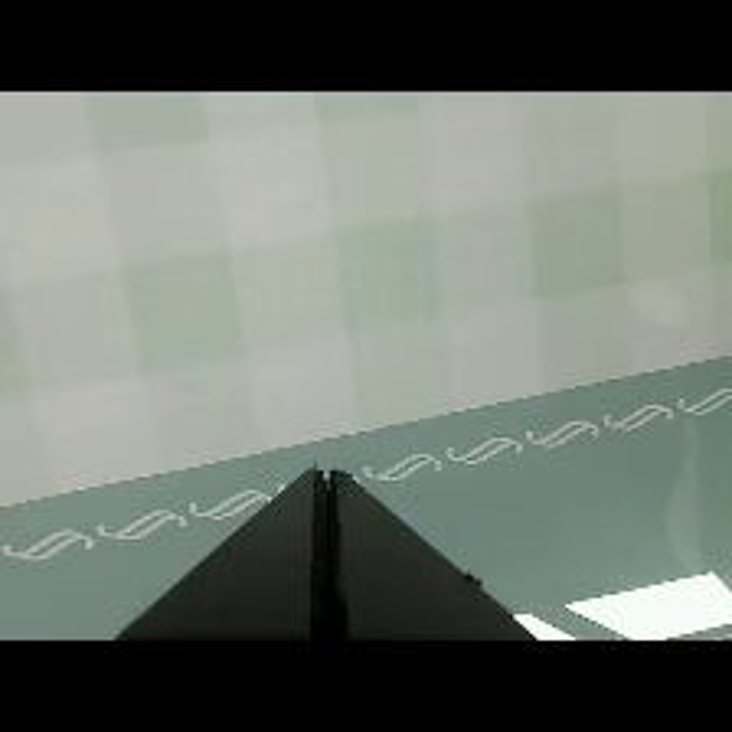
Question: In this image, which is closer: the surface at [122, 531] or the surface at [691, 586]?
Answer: The surface at [122, 531] is the nearer one.

